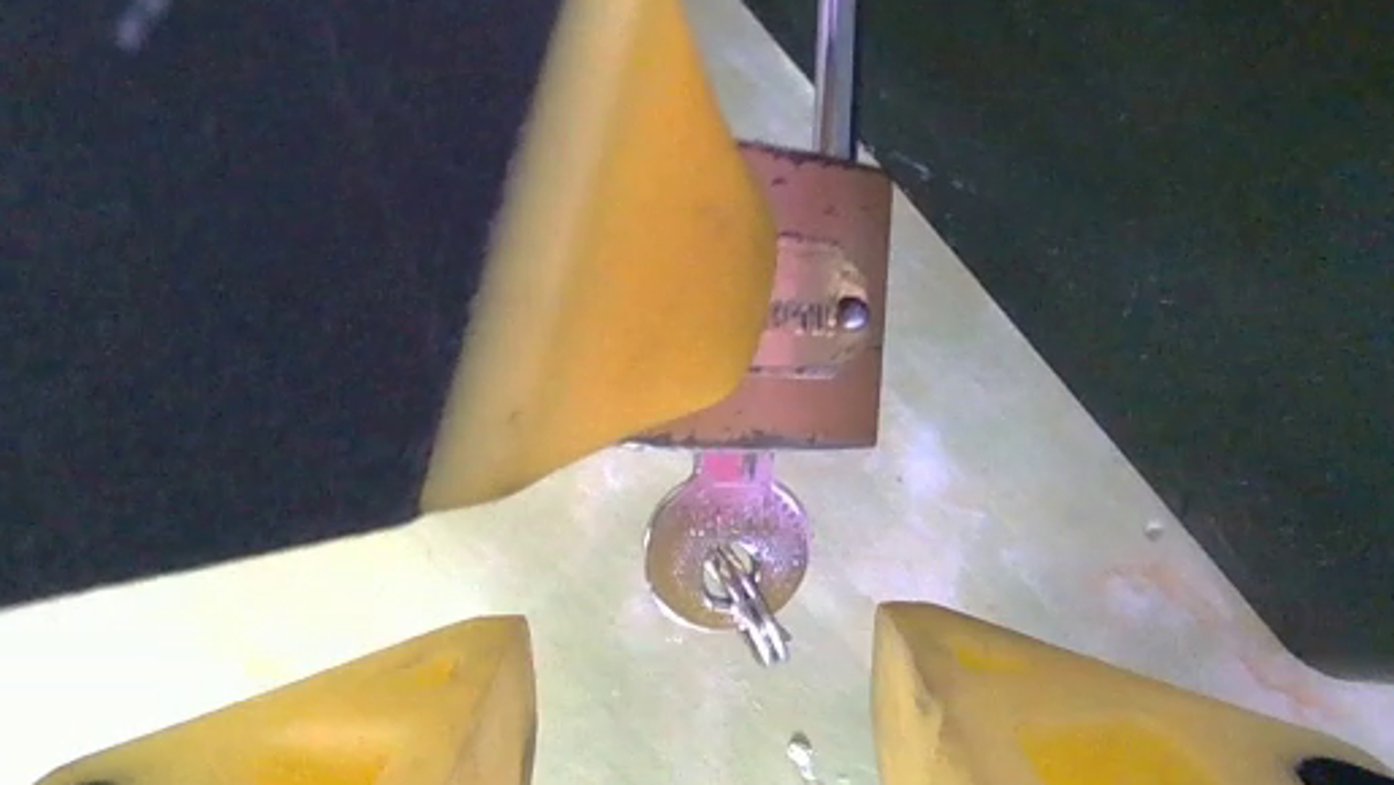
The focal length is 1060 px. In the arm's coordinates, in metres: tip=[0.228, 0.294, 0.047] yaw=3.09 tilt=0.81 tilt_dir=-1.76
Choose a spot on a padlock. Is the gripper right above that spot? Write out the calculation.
Padlock: pixel (805, 299)
Spot straight below the gripper: (661, 660)
Error right in the picture ≈ 0.008 m
Error up in the picture ≈ 0.028 m
Picture right, in the arm's axes = (cos(yaw), sin(yaw)) = (cos(3.09), sin(3.09)) = (-0.999, 0.052)
Picture up, in the arm's axes = (-sin(yaw), cos(yaw)) = (-0.052, -0.999)
Move = error right × picture right + error up × picture up = 0.008 × (-0.999, 0.052) + 0.028 × (-0.052, -0.999) = (-0.009, -0.028) m
Target = tip + move = (0.228, 0.294) + (-0.009, -0.028) = (0.219, 0.266) m
Distance to move = √((-0.009)² + (-0.028)²) = 0.029 m
Lined up (within 0.02 m)? 0.029 ≥ 0.02, so no
